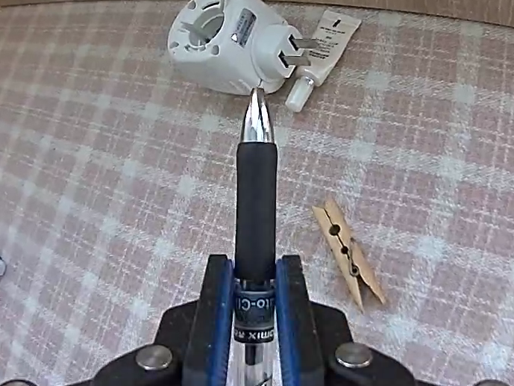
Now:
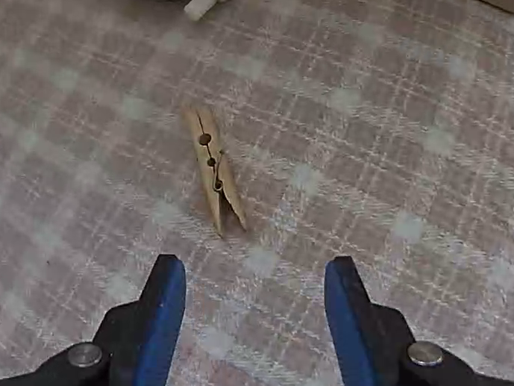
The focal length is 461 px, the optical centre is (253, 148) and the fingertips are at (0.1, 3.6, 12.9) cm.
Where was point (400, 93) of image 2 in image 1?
[499, 149]
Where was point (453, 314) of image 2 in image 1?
out of view
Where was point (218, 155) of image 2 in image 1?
[349, 243]
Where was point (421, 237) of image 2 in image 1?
out of view
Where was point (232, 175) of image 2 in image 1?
[365, 257]
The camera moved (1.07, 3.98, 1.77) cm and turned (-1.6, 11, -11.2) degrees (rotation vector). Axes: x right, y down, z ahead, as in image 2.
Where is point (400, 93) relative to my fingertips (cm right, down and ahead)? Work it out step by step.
Same point in image 1: (499, 149)
Lens distortion: too large to triangulate
Depth by eye ≈ 20.6 cm
Right of the camera ≈ 6.8 cm
Down from the camera ≈ -2.5 cm
From the fingertips = (right, down, depth) - fingertips = (6.8, -2.5, 20.6) - (0.1, 3.6, 12.9) = (6.7, -6.1, 7.7) cm
Between the fingers? no
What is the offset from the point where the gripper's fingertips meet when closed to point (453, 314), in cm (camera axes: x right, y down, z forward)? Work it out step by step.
Same point in image 1: out of view, so can't triangulate
Depth by eye ≈ 16.9 cm
Right of the camera ≈ 8.3 cm
Down from the camera ≈ 6.9 cm
From the fingertips = (right, down, depth) - fingertips = (8.3, 6.9, 16.9) - (0.1, 3.6, 12.9) = (8.2, 3.3, 4.0) cm
Between the fingers? no
